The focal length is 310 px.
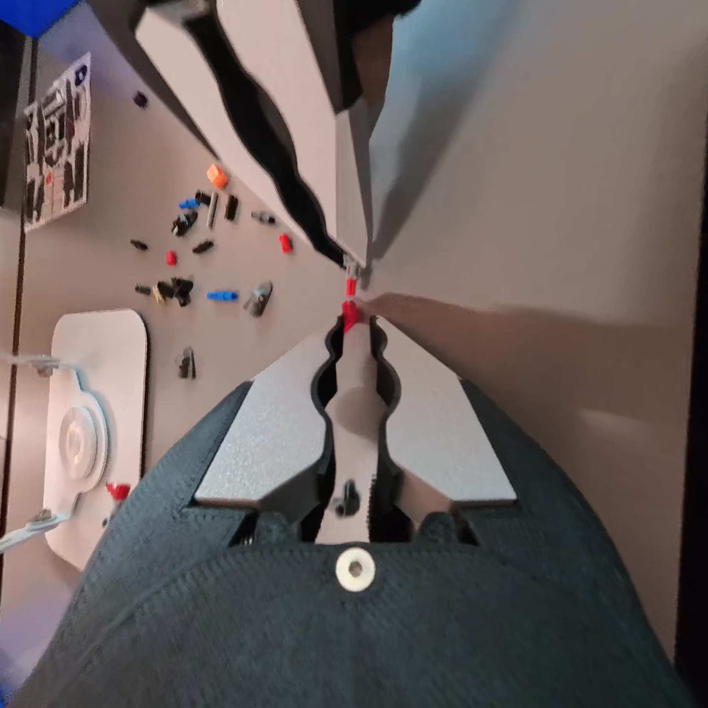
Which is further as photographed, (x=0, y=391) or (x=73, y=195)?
(x=0, y=391)

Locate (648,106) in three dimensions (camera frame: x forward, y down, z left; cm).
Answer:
(10.6, -8.6, -10.1)

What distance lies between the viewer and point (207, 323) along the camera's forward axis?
0.21m

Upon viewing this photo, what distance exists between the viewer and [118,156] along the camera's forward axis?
277 mm

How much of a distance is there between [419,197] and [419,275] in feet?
0.12

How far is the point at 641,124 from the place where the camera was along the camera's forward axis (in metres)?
0.11

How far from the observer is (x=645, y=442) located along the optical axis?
4.11 inches

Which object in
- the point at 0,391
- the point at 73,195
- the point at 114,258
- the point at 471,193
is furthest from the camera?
the point at 0,391

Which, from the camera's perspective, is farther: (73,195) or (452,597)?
(73,195)

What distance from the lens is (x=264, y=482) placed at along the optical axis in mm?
67

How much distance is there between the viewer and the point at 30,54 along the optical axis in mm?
386

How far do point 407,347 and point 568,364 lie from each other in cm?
6.2

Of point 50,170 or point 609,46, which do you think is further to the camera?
point 50,170

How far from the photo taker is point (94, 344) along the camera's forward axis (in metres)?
0.28

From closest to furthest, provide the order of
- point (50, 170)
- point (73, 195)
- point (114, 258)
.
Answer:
1. point (114, 258)
2. point (73, 195)
3. point (50, 170)

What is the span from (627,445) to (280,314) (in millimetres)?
167

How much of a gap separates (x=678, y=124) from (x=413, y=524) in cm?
17.7

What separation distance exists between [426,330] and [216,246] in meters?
0.16

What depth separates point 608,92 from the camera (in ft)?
0.36

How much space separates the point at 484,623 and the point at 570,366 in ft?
0.33

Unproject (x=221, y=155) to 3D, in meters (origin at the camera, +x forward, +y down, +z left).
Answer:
(0.123, -0.078, 0.052)

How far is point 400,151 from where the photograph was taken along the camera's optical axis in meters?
0.15

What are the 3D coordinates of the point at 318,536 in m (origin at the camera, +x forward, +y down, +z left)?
(0.166, 0.096, 0.019)
